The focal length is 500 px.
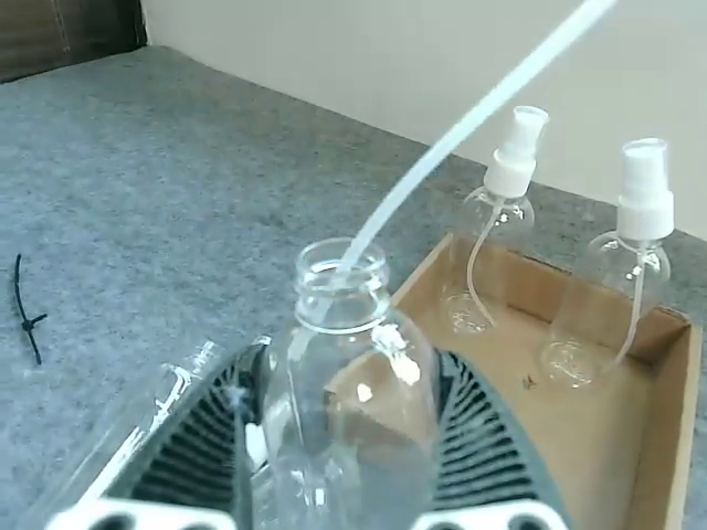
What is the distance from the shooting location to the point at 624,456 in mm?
251

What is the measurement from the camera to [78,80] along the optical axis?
0.571 metres

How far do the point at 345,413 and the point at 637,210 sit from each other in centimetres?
17.3

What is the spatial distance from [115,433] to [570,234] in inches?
13.44

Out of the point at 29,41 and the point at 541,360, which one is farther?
the point at 29,41

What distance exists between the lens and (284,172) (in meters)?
0.445

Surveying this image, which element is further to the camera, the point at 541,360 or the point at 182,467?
the point at 541,360

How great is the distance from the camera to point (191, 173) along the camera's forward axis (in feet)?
1.423

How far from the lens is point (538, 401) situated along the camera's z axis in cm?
27.5

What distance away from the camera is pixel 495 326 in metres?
0.314

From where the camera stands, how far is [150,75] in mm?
591

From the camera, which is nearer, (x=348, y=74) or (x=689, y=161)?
(x=689, y=161)

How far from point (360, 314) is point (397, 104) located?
0.439 metres

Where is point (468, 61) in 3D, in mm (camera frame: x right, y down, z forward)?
(91, -181, 441)

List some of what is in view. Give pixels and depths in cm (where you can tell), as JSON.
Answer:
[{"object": "black cable tie", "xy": [28, 320]}, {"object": "cardboard box", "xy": [663, 443], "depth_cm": 23.0}, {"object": "capped bottle", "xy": [492, 236], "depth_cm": 27.2}, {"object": "grey bench", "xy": [134, 166], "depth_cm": 43.8}, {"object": "open clear bottle", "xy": [344, 432]}]

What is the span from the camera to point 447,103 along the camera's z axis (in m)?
0.471

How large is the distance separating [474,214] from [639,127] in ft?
0.699

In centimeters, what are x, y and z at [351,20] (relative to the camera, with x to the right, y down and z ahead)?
(-1.4, -23.9, 48.6)
